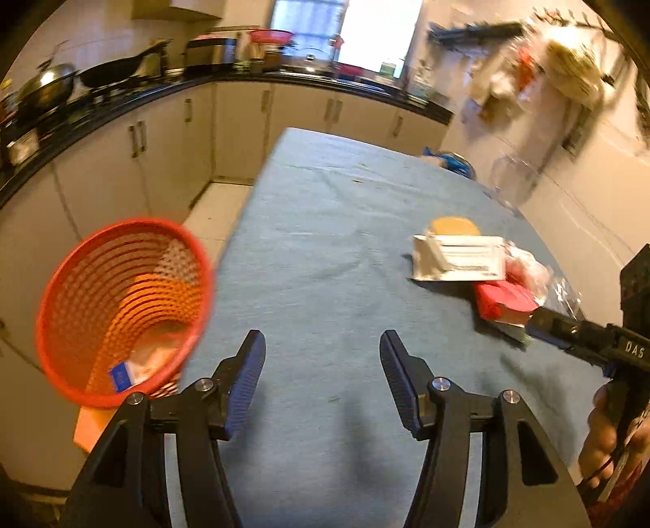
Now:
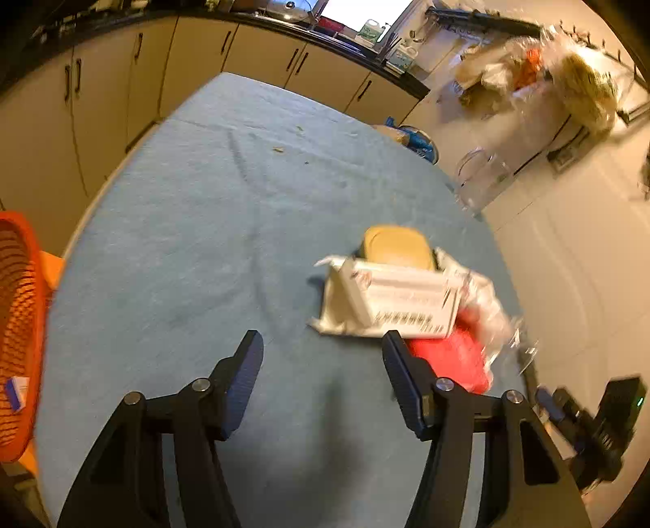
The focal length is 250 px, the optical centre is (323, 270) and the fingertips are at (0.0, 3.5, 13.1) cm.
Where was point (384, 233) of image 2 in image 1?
[444, 220]
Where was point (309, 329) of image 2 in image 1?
[410, 280]
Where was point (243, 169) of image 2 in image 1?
[338, 193]
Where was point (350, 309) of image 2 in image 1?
[433, 259]
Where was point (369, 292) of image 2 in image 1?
[442, 250]
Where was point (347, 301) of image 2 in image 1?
[430, 253]
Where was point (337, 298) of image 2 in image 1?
[423, 258]
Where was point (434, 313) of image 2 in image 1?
[487, 263]
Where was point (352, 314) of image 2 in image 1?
[435, 263]
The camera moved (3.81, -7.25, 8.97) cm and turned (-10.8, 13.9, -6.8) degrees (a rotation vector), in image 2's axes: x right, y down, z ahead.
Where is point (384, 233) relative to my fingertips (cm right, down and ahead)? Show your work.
Same point in image 1: (444, 220)
Lens distortion: large, but it has little effect on this depth
Corrected for the turn = (444, 220) rotated by (10.8, -13.9, 6.8) degrees = (387, 186)
Parallax in y = 186 − 233 = -47 px
Pixels from centre = 186 − 270 = -84 px
Depth = (focal length × move down − pixels from centre × move ahead) / parallax = (250 × (-7.25) − (-84) × 8.97) / (-47) = (-1812.5 − (-753.48)) / (-47) = -1059.02 / (-47) = 22.5 cm
Right of the camera ≈ 5.7 cm
Down from the camera ≈ -3.4 cm
Offset = (right, down, depth) − fingertips = (5.7, -3.4, 22.5) − (0.0, 3.5, 13.1) = (5.7, -6.9, 9.4) cm
Between the fingers? no
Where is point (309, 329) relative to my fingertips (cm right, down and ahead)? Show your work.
Same point in image 1: (410, 280)
Lens distortion: small
Corrected for the turn = (410, 280) rotated by (10.8, -13.9, 6.8) degrees = (348, 240)
Parallax in y = 240 − 329 = -89 px
Pixels from centre = 240 − 270 = -30 px
Depth = (focal length × move down − pixels from centre × move ahead) / parallax = (250 × (-7.25) − (-30) × 8.97) / (-89) = (-1812.5 − (-269.1)) / (-89) = -1543.4 / (-89) = 17.3 cm
Right of the camera = (x − centre x) × depth / focal length = (309 − 323) × 17.3 / 250 = -1.0 cm
Down from the camera = (y − centre y) × depth / focal length = (329 − 270) × 17.3 / 250 = 4.1 cm
Offset = (right, down, depth) − fingertips = (-1.0, 4.1, 17.3) − (0.0, 3.5, 13.1) = (-1.0, 0.6, 4.2) cm
Between the fingers? no
